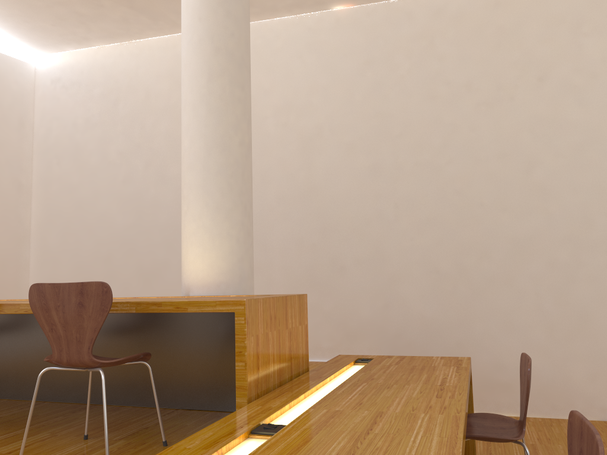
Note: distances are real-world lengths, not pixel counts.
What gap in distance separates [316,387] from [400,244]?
7.59ft

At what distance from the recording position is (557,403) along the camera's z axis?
389 cm

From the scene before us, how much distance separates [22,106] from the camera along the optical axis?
18.3ft

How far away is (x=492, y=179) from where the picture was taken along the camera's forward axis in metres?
4.18

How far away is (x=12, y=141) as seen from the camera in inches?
214

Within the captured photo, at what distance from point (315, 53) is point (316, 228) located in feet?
5.25

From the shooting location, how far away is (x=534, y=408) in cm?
393

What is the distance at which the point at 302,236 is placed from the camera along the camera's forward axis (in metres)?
4.64

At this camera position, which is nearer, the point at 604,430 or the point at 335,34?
the point at 604,430

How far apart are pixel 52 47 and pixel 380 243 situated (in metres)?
4.06

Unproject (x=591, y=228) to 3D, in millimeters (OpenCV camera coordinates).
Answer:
(2148, 11, 3923)

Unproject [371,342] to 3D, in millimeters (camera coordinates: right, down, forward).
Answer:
(563, 951, 4358)

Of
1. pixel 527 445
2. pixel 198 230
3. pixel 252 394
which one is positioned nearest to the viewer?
pixel 252 394

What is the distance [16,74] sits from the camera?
18.2 ft

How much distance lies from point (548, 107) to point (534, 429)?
94.3 inches

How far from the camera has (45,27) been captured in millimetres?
5132

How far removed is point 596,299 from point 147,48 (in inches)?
183

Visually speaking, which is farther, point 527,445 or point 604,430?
point 604,430

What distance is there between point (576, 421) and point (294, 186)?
3.57 metres

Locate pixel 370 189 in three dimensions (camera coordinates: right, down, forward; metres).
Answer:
(0.57, -0.32, 4.48)

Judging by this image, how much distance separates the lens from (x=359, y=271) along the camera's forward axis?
4.45m

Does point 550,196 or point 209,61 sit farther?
point 550,196

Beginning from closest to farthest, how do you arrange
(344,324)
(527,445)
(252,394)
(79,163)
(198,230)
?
(252,394), (198,230), (527,445), (344,324), (79,163)
